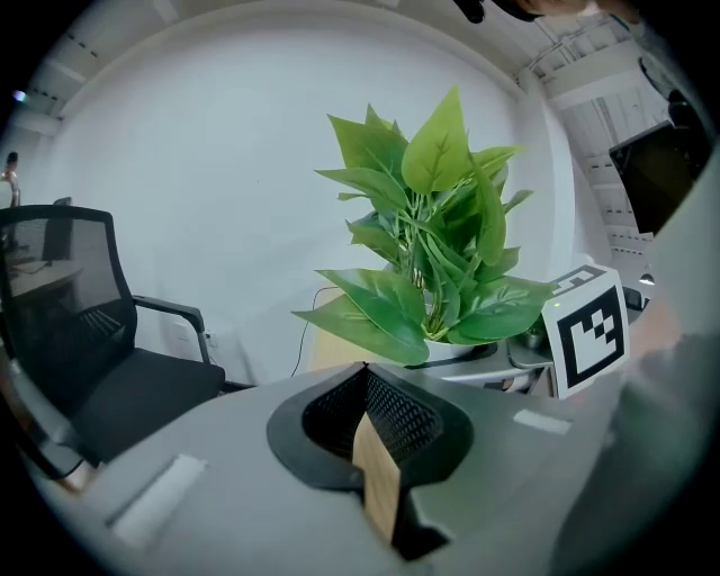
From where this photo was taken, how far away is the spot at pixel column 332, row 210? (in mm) Approximately 667 millimetres.
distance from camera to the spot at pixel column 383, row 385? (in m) Roughly 0.083 metres from the viewpoint.
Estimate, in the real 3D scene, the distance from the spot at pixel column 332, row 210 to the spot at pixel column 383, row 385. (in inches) 27.6 inches or so.
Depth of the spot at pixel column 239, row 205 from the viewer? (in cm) 59.0 centimetres, roughly.
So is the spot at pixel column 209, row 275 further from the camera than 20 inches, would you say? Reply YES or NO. YES
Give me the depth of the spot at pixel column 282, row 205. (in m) 0.626 metres or so.
